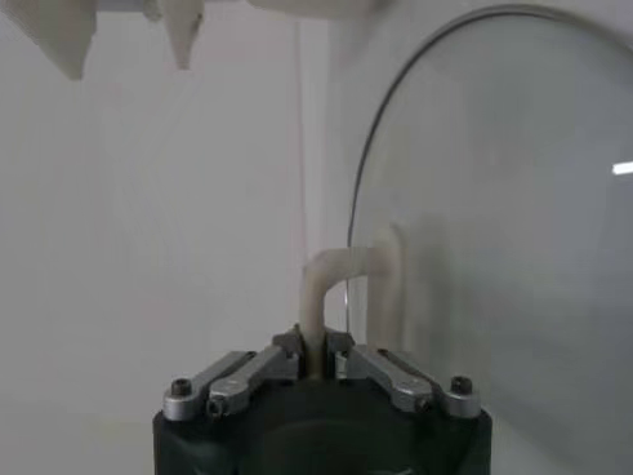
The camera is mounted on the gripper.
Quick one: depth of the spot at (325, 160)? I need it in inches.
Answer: That's 17.2 in.
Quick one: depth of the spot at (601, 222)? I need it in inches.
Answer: That's 4.8 in.
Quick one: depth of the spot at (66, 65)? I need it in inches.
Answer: That's 8.2 in.
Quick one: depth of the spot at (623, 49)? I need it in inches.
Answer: That's 4.5 in.
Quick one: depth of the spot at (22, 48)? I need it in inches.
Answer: That's 18.0 in.
